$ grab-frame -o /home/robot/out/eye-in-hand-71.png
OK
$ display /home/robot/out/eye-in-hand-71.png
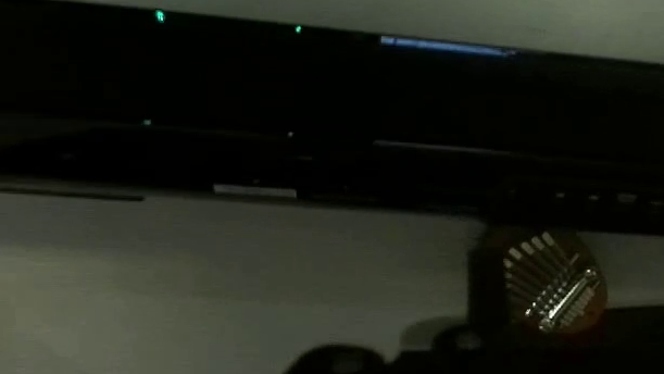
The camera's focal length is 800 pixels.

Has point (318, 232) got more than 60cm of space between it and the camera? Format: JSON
{"answer": false}
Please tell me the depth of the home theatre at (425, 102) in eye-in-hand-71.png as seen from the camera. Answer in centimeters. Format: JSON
{"answer_cm": 30.7}
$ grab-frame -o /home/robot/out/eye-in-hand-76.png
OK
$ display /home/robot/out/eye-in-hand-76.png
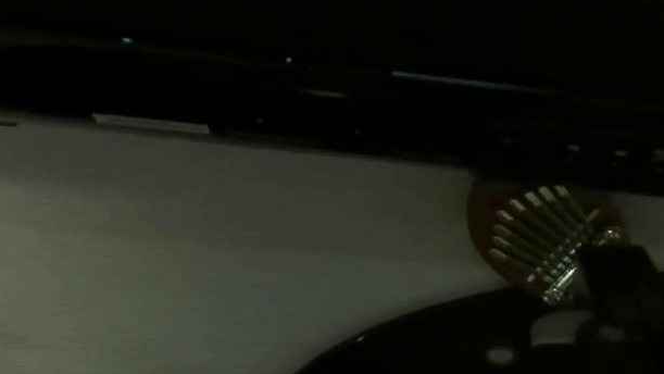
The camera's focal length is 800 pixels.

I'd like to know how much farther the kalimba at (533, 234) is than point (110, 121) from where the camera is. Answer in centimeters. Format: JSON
{"answer_cm": 6.3}
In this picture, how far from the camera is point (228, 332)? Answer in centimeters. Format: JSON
{"answer_cm": 35.6}
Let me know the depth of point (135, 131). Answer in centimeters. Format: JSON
{"answer_cm": 23.6}
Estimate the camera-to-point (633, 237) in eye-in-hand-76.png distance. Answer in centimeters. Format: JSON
{"answer_cm": 31.5}
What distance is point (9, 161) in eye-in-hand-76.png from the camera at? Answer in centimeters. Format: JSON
{"answer_cm": 32.5}
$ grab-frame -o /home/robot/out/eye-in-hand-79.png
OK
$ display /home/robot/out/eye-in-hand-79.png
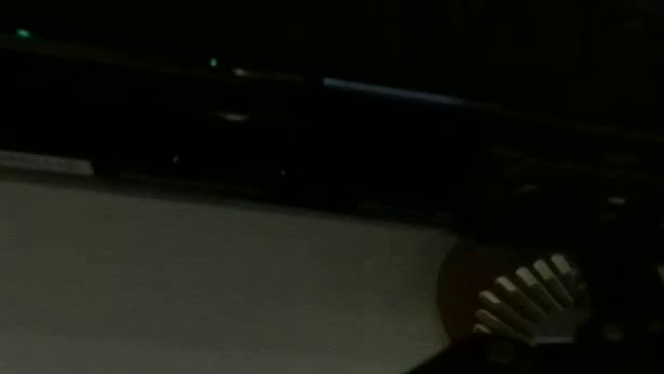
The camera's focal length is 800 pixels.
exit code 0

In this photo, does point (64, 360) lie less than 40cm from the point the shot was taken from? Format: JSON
{"answer": true}
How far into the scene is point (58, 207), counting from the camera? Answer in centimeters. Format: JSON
{"answer_cm": 24.3}
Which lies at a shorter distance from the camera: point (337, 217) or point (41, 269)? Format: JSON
{"answer": "point (337, 217)"}
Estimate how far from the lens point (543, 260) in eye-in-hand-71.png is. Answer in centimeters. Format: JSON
{"answer_cm": 37.0}
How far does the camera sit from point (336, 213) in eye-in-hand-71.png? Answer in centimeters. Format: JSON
{"answer_cm": 39.1}
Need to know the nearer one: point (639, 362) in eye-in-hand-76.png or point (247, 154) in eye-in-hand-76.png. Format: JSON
{"answer": "point (639, 362) in eye-in-hand-76.png"}
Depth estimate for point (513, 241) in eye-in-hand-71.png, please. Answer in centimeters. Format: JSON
{"answer_cm": 37.0}
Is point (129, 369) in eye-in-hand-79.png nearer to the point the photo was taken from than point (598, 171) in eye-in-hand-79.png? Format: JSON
{"answer": false}
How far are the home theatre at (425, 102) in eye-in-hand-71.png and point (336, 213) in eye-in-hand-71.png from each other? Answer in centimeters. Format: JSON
{"answer_cm": 10.1}
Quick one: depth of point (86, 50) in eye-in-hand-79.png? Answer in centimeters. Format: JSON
{"answer_cm": 14.6}
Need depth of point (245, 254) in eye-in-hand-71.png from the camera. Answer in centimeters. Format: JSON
{"answer_cm": 40.0}
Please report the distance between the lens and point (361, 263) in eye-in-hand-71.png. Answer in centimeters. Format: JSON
{"answer_cm": 40.0}
